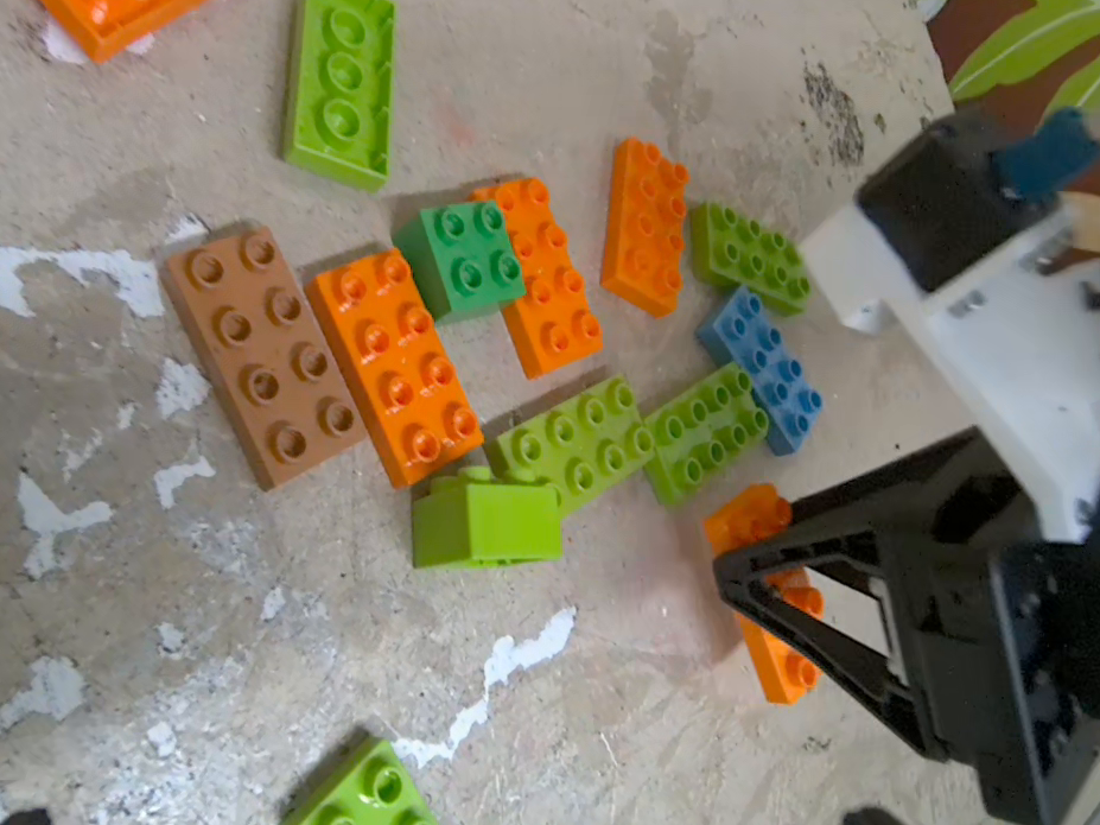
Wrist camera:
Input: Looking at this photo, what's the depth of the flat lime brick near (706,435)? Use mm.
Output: Roughly 308 mm.
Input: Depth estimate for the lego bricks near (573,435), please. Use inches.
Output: Roughly 10.5 in.
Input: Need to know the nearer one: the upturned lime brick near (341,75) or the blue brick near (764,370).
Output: The upturned lime brick.
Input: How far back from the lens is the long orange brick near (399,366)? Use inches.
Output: Roughly 9.5 in.
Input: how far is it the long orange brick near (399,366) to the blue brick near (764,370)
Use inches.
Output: Roughly 6.9 in.
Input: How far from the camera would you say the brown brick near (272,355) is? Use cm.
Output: Roughly 21.9 cm.
